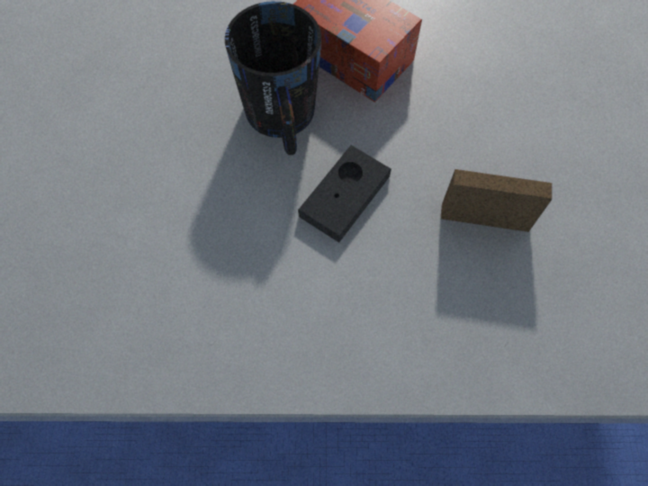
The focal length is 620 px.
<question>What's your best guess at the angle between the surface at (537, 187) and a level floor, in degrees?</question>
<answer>0</answer>
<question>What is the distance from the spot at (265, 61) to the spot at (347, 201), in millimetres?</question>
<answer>161</answer>
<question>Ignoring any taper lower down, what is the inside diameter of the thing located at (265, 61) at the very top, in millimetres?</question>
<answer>74</answer>
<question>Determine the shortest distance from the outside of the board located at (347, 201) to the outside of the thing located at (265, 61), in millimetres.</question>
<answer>34</answer>
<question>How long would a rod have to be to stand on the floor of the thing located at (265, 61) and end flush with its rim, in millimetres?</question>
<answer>94</answer>
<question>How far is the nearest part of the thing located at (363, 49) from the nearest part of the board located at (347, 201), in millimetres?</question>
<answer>62</answer>
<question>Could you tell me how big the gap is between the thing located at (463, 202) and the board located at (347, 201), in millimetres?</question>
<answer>54</answer>
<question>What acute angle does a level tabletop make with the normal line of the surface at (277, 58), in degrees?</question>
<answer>4</answer>
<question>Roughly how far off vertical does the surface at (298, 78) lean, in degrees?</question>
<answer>3</answer>
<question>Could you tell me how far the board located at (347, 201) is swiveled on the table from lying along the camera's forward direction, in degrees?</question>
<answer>35</answer>
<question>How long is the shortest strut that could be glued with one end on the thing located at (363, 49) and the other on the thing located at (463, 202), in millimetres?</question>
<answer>125</answer>
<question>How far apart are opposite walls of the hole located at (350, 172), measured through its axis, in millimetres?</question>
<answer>22</answer>
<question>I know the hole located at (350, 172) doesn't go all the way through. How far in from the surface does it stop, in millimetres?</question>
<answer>9</answer>
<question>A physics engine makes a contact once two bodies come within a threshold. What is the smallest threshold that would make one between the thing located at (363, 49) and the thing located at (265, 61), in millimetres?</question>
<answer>25</answer>
